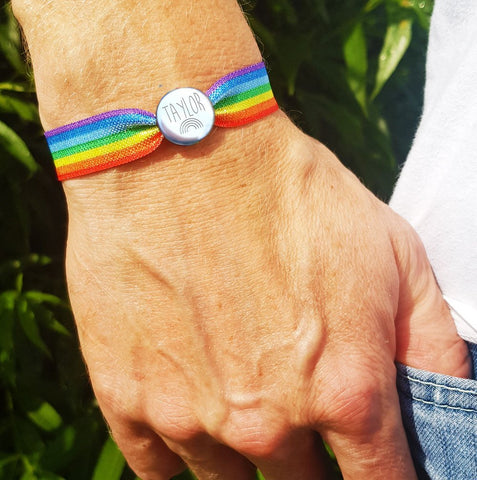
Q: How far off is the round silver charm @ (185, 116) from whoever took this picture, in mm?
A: 252mm
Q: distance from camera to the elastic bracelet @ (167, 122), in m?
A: 0.254m
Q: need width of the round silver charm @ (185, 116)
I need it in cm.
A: 1.6cm
